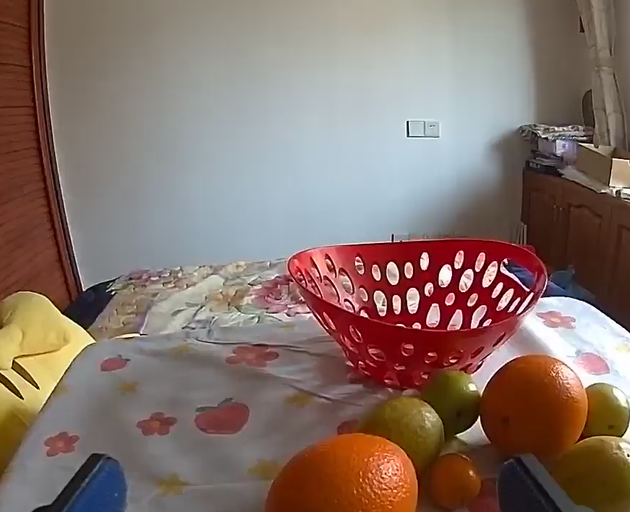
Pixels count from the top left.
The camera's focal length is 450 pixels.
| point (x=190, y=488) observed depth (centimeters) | 27.8 |
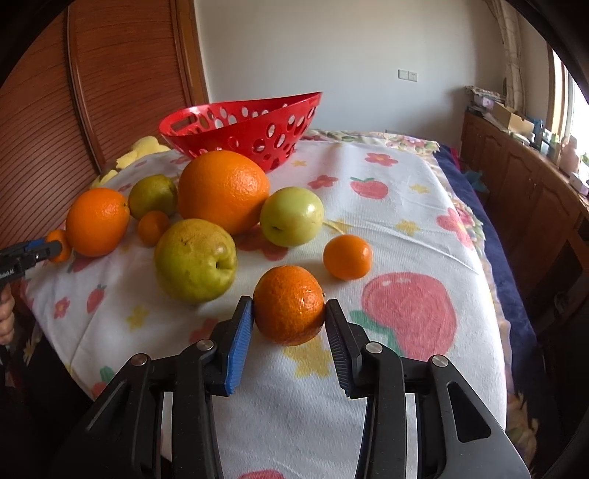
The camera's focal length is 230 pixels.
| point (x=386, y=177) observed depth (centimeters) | 27.9 |
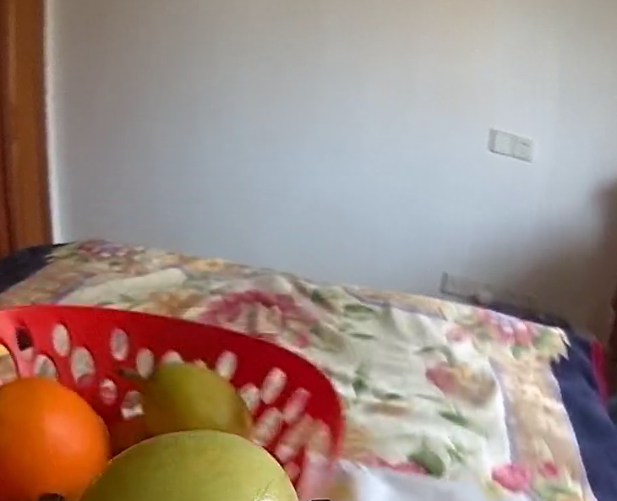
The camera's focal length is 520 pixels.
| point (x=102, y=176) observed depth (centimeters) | 222.7 |
